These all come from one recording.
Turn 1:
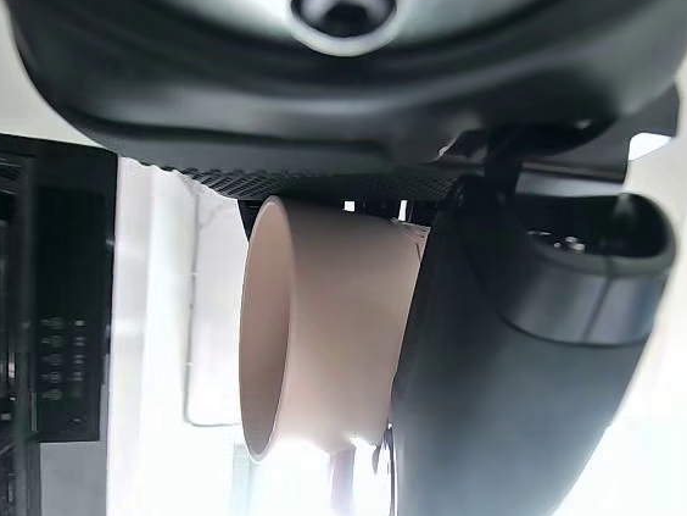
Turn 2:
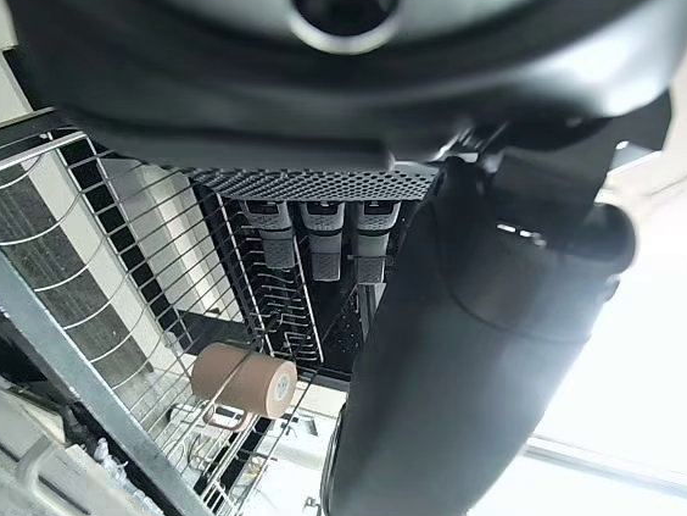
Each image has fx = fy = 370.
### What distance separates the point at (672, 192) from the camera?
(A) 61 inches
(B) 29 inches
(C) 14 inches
(B) 29 inches

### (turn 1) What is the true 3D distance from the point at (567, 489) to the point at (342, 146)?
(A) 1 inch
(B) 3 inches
(B) 3 inches

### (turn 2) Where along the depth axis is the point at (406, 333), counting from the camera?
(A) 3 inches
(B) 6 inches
(A) 3 inches

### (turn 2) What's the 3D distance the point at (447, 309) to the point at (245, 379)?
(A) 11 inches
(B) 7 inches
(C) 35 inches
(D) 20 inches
(D) 20 inches

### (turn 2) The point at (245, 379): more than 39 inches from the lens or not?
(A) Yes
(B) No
(B) No

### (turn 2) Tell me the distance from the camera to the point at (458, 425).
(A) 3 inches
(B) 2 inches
(A) 3 inches

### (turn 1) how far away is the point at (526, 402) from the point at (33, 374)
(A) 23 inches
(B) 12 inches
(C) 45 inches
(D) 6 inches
(A) 23 inches

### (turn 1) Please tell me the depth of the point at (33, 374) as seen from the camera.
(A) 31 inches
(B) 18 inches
(B) 18 inches

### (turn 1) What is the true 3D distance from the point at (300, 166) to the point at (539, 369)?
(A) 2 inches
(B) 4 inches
(A) 2 inches

